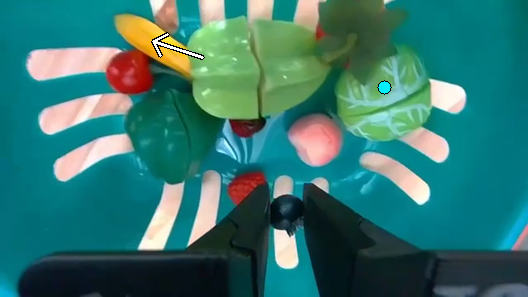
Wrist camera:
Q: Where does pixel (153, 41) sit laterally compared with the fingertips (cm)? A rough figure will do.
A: left 7
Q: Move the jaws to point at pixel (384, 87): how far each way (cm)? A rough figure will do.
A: right 5, up 4
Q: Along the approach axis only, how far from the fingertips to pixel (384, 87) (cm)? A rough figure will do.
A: 4
